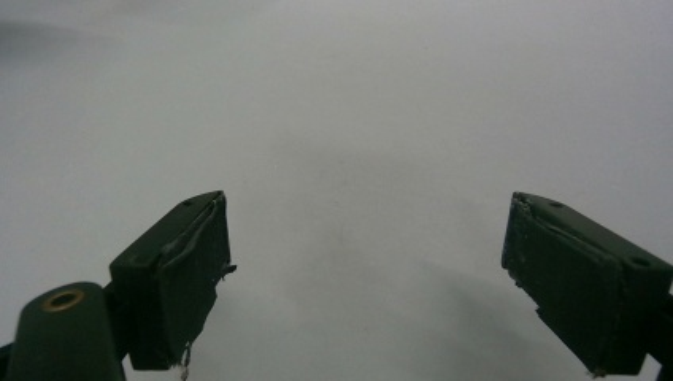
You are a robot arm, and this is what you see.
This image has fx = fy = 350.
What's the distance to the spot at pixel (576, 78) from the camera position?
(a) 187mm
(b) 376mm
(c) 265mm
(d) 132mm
a
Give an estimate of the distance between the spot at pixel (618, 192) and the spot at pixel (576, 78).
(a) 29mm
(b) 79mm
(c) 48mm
b
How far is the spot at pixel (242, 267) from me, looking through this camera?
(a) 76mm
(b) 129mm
b
